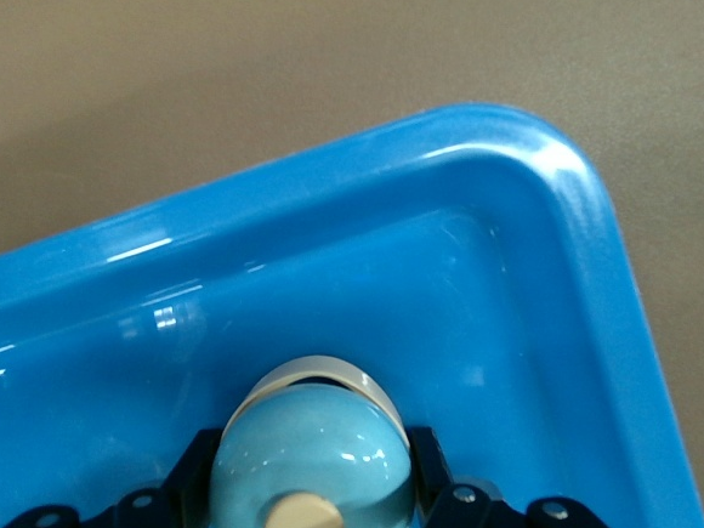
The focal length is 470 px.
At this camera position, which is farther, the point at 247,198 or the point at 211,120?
the point at 211,120

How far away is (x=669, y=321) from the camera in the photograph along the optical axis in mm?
150

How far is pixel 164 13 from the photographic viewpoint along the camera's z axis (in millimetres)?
159

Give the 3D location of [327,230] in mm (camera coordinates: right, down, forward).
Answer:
(-8, -10, 144)

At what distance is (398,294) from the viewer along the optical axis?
0.153 metres

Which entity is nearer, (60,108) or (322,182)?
(322,182)

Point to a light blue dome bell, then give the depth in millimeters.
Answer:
[313,469], 119 millimeters

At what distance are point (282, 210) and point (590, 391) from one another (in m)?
0.097

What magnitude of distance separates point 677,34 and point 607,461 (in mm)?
132

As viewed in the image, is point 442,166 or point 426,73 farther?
point 426,73

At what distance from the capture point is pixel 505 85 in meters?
0.153

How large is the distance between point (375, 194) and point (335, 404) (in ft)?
0.194

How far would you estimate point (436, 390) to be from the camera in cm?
15.3

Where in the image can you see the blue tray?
(526, 189)

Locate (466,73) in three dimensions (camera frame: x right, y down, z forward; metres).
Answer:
(0.037, -0.062, 0.153)

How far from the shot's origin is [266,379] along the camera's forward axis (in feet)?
0.490

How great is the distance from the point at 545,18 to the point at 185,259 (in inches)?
5.31

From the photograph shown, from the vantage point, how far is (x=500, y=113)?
120 mm

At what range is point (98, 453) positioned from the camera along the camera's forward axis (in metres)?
0.160
